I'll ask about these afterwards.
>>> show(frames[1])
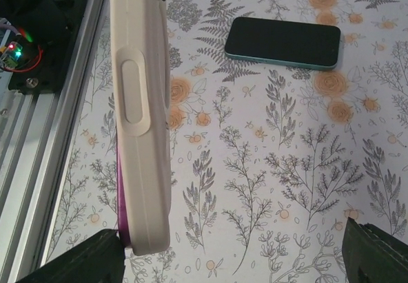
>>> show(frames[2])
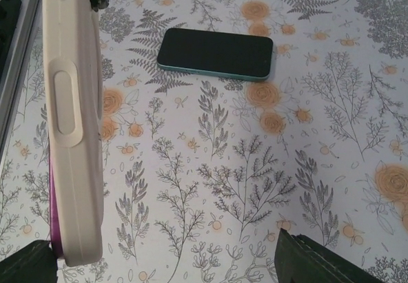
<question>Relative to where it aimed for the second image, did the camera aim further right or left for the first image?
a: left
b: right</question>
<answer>a</answer>
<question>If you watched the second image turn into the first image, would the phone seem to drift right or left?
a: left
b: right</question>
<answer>b</answer>
